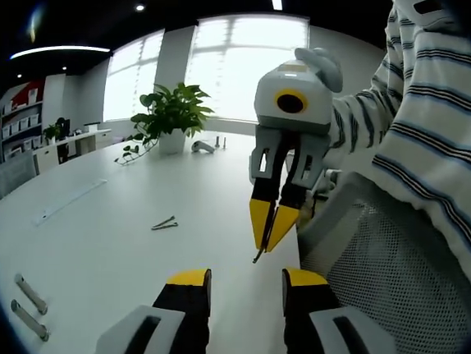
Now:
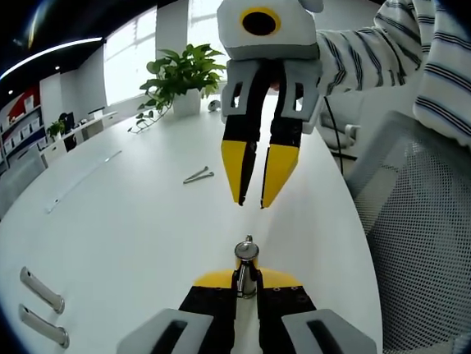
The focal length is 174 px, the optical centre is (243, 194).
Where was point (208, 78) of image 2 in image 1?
[195, 119]
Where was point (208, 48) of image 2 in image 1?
[197, 89]
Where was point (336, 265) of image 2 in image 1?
[265, 317]
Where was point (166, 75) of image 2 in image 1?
[156, 111]
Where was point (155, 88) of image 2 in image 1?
[143, 123]
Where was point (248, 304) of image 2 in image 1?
hidden
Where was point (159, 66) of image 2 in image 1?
[151, 100]
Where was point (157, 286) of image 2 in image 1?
[122, 311]
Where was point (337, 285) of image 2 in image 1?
[262, 333]
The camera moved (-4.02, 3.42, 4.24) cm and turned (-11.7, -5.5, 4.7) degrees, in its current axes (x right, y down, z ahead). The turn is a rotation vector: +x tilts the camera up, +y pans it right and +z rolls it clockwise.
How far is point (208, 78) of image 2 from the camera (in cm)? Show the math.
Match in image 1: (195, 119)
Lens distortion: too large to triangulate
Depth by eye: about 66.7 cm
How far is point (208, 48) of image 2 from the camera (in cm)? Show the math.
Match in image 1: (197, 89)
Lens distortion: too large to triangulate
Depth by eye: about 55.1 cm
